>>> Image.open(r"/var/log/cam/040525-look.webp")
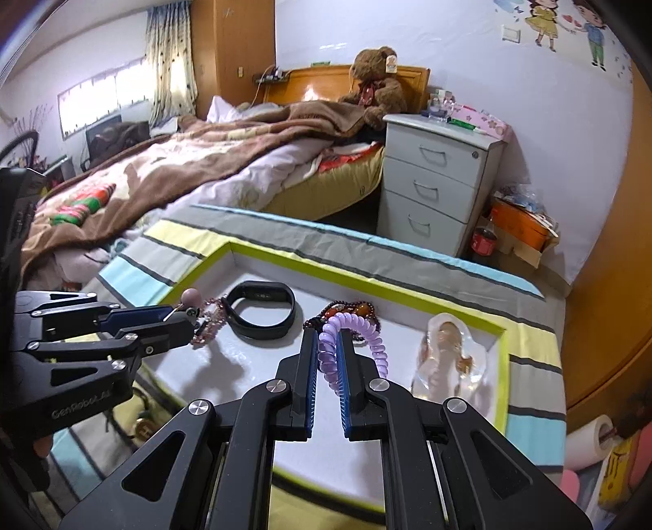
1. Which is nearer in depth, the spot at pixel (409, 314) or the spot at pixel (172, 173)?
The spot at pixel (409, 314)
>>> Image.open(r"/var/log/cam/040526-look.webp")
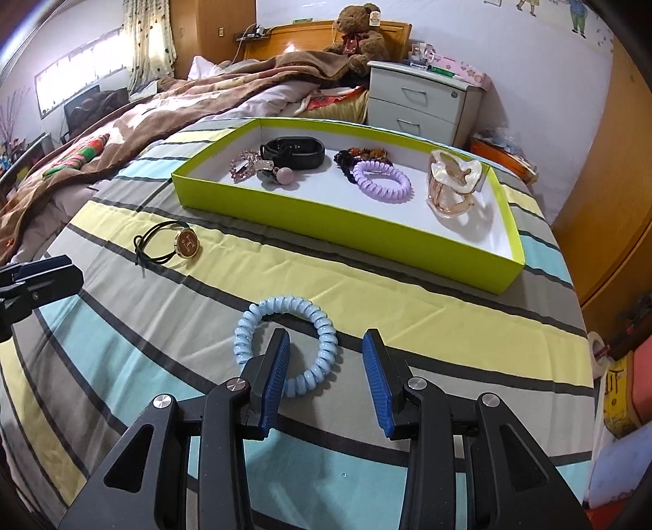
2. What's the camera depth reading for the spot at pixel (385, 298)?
14.4 cm
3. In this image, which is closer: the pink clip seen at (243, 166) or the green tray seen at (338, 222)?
The green tray
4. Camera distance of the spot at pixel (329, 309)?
13.9 cm
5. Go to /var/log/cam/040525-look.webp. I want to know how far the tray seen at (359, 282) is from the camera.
20.6 cm
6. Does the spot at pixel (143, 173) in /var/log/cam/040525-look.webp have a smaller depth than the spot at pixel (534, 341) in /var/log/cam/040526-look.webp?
No
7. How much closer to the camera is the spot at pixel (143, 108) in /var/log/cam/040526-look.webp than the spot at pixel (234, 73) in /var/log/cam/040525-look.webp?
69.4 cm
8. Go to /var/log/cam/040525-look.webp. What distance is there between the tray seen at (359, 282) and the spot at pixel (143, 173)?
94.9 cm
